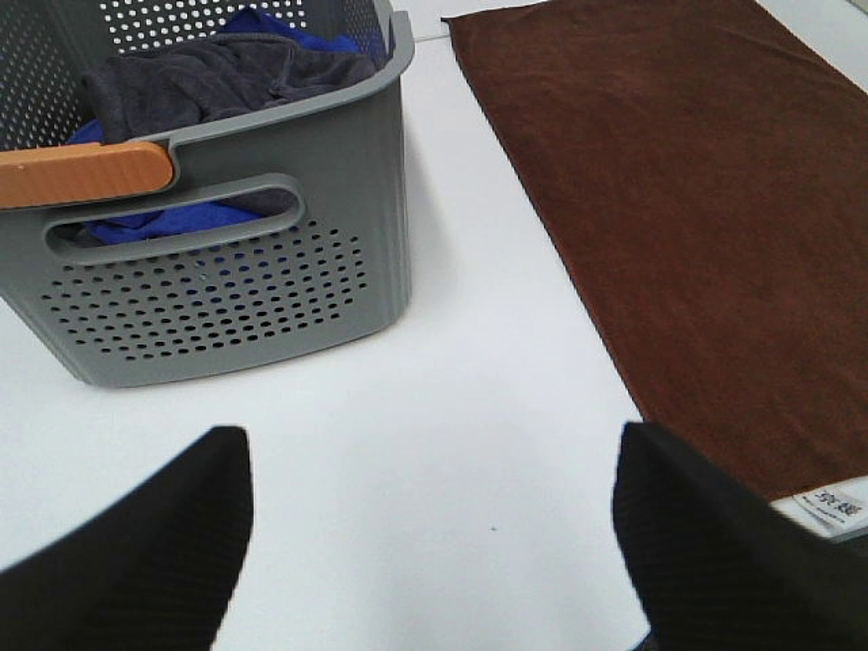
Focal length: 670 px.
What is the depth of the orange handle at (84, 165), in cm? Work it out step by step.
Real size ≈ 2.5 cm
Edge pixels: (82, 145), (88, 201)
Size in pixels = √((88 − 82)² + (201 − 145)²) = 56 px
Depth = focal length × real size ÷ size in pixels = 670 × 2.5 ÷ 56 = 29.9 cm
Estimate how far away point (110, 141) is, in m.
0.440
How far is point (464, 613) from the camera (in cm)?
33.5
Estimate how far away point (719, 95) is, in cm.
61.6
